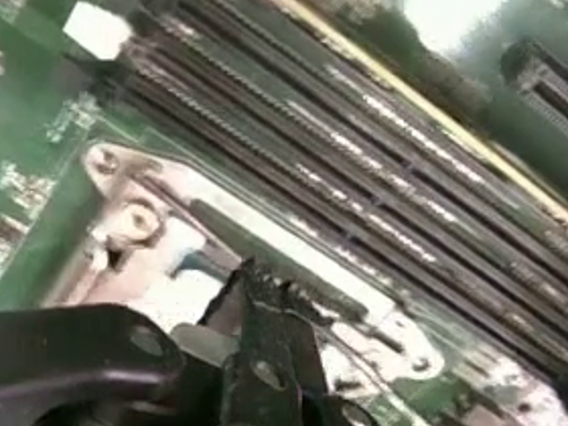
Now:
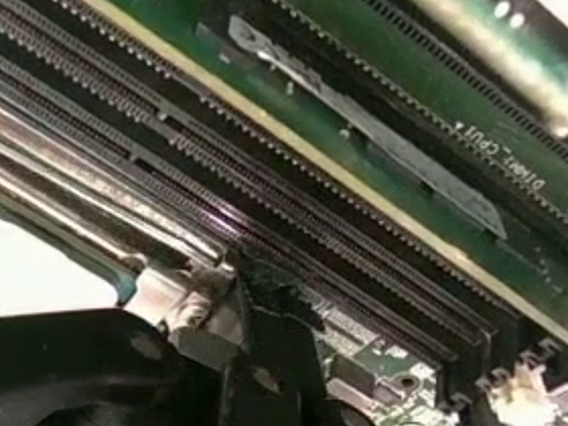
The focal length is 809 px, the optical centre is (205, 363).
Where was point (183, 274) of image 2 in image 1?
[358, 327]
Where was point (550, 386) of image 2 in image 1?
out of view
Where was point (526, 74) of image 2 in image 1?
out of view
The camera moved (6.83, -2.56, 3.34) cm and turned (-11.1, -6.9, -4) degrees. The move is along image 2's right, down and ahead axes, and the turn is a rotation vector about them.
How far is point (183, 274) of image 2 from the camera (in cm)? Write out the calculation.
In image 1: (358, 327)
Lens distortion: small
With the camera's turn undone = (358, 327) rotated by (11.1, 6.9, 4) degrees = (476, 178)
Shift in x = 476 - 183 = 293 px
Pixels from centre = 476 - 205 = 271 px
Depth = (focal length * move right - pixels from centre * move ahead) / shift = (809 * 6.83 - 271 * 3.34) / 293 = (5525.47 - 905.14) / 293 = 4620.33 / 293 = 15.8 cm
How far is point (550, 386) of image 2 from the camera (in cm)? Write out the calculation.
In image 1: out of view, so can't triangulate
Estimated depth ≈ 13.3 cm
